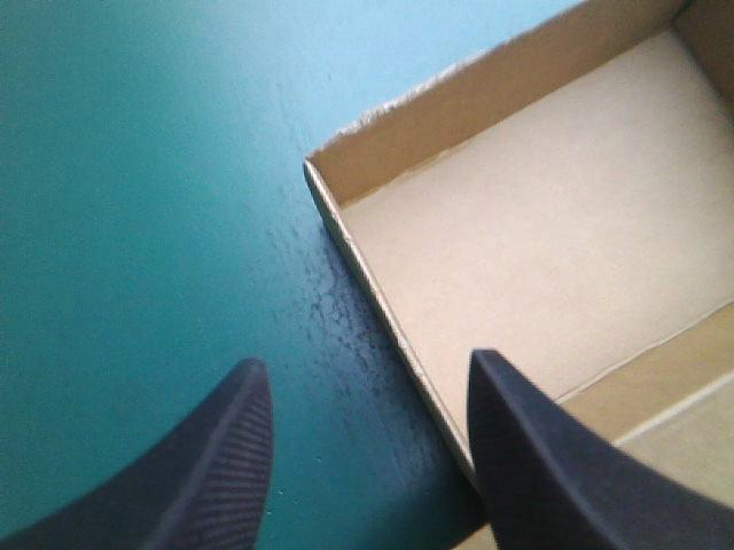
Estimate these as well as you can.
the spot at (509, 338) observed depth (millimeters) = 368
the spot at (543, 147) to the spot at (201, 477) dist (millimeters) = 363
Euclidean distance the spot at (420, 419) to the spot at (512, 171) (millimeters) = 177
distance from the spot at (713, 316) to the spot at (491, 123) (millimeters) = 188
